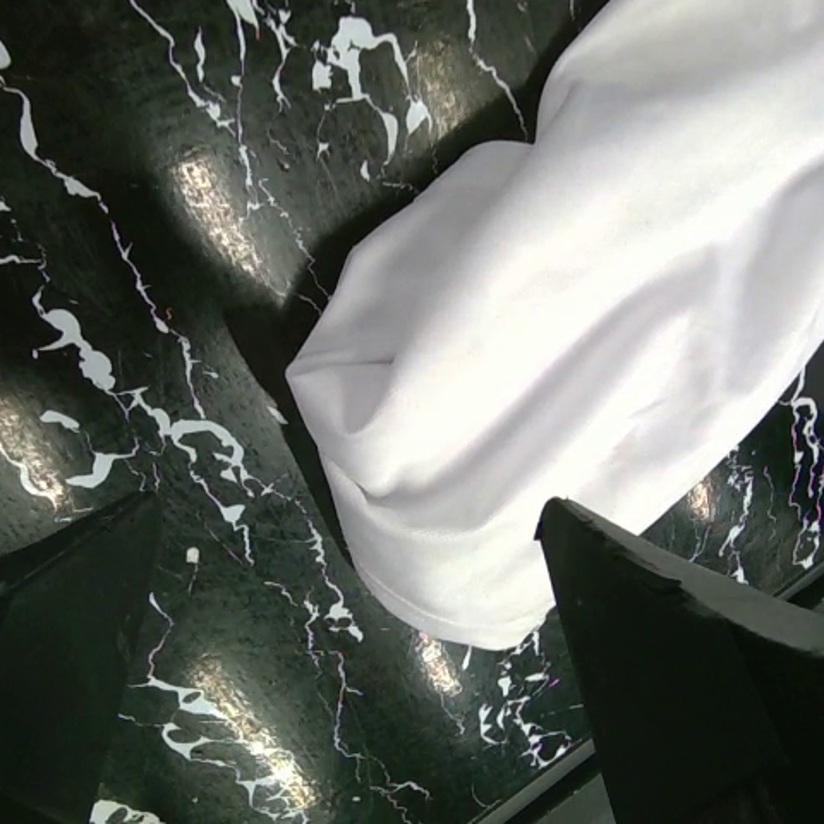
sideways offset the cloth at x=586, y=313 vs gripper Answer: right 8.1 centimeters
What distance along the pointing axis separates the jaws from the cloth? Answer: approx. 10.0 centimeters
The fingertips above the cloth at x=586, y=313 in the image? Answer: no
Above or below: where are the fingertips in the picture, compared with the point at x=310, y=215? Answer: below
